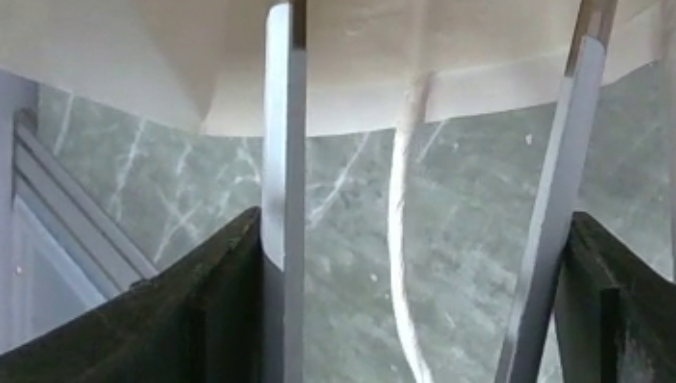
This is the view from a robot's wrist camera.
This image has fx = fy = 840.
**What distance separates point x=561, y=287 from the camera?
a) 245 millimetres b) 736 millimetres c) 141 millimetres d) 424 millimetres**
c

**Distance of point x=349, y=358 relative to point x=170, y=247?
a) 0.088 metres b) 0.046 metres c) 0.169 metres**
c

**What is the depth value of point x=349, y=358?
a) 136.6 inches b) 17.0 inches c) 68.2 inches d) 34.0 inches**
b

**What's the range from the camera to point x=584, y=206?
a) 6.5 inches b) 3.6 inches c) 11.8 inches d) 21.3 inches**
c

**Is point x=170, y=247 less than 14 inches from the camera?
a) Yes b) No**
b

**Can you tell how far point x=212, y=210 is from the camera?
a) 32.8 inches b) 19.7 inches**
b

